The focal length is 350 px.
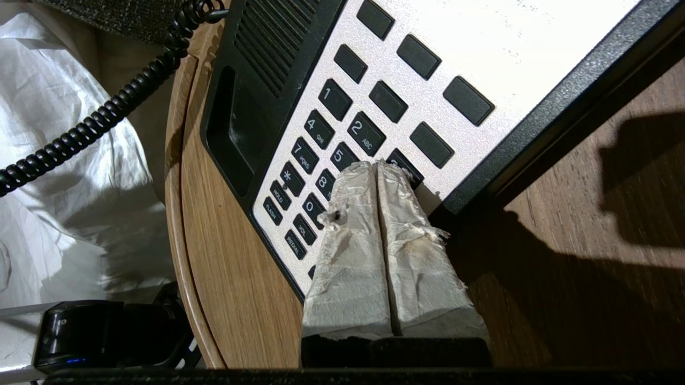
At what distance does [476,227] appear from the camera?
150 millimetres

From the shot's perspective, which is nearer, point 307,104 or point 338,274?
point 338,274

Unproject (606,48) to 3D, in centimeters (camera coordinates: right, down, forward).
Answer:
(5.9, -3.3, 7.7)

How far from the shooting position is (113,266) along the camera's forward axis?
0.556 m

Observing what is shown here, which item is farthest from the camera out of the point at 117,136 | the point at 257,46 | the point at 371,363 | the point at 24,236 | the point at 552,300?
the point at 24,236

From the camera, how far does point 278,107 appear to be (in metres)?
0.164

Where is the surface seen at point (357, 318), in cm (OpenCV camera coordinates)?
(0.3, 2.5, 7.0)

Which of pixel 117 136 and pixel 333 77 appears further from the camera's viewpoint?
pixel 117 136

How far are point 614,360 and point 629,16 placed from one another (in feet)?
0.380

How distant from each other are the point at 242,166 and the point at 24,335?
0.407 m

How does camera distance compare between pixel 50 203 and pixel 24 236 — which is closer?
pixel 50 203

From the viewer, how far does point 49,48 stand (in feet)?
1.121

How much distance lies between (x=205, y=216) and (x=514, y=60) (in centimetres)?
27.4

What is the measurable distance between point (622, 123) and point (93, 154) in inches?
21.41

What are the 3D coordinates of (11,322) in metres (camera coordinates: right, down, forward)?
(-0.402, 0.153, 0.410)

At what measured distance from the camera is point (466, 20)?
0.098 m

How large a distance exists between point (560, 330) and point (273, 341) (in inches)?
7.50

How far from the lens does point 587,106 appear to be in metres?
0.087

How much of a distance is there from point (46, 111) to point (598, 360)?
0.554 meters

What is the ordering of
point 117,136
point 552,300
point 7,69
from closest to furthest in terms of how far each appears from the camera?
point 552,300, point 7,69, point 117,136

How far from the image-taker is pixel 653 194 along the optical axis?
0.358ft

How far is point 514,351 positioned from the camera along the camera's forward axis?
0.145 meters

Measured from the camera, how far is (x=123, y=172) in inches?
18.61
